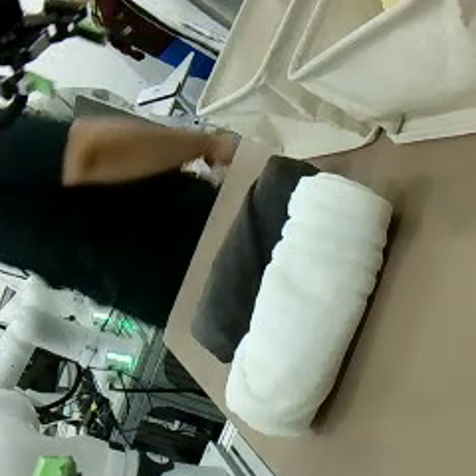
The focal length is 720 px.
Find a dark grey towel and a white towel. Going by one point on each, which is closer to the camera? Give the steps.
Dark grey towel: pixel (223, 318), depth ≈ 71.1 cm
White towel: pixel (328, 254), depth ≈ 55.2 cm
Compare the depths: 55.2 < 71.1
Closer: white towel
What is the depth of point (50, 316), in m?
2.08
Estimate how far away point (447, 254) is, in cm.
50.2
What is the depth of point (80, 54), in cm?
503.5
